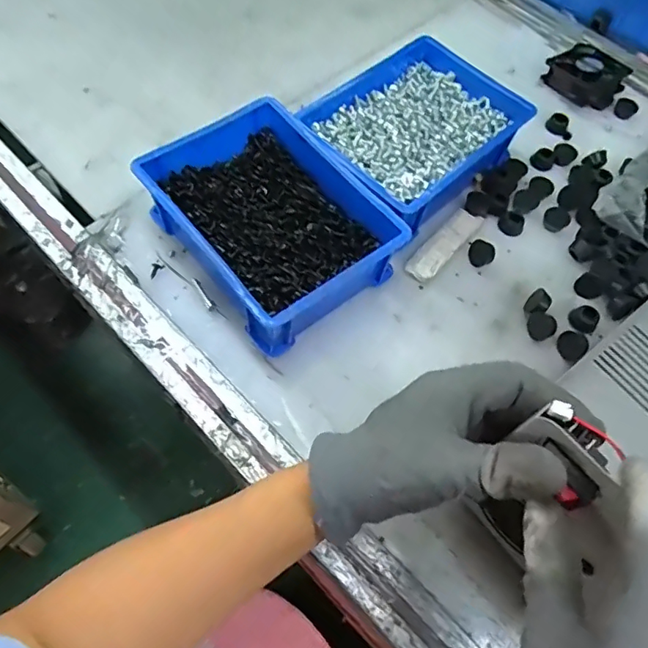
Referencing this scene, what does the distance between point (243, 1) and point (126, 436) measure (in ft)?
3.055

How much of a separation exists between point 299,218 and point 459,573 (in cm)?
31.2

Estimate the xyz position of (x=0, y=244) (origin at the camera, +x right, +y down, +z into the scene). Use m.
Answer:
(-0.708, -0.174, 1.138)

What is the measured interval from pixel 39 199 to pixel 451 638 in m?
0.494

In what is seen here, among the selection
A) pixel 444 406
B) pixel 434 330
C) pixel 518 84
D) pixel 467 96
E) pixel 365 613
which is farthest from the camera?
pixel 518 84

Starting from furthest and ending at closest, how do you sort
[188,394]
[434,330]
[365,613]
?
[434,330] > [188,394] > [365,613]

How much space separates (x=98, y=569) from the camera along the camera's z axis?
297mm

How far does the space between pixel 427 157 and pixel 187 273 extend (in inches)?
9.85

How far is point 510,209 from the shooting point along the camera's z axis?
0.519 metres

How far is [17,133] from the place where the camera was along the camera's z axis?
1.829 feet

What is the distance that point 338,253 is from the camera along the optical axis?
17.68 inches

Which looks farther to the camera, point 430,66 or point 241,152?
point 430,66

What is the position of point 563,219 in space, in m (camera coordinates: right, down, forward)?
(0.234, -0.102, 0.509)

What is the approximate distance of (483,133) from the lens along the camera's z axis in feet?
1.669

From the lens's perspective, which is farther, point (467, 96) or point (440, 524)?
point (467, 96)

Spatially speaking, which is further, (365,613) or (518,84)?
(518,84)

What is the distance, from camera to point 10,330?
1.208 metres

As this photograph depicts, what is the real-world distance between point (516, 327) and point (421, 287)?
9.0cm

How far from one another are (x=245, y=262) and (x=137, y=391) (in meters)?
0.888

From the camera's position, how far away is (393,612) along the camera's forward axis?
0.349 metres

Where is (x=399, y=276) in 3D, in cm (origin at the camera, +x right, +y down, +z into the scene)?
(6.8, -4.3, 47.2)

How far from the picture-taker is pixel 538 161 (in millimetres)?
549

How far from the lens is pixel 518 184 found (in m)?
0.525
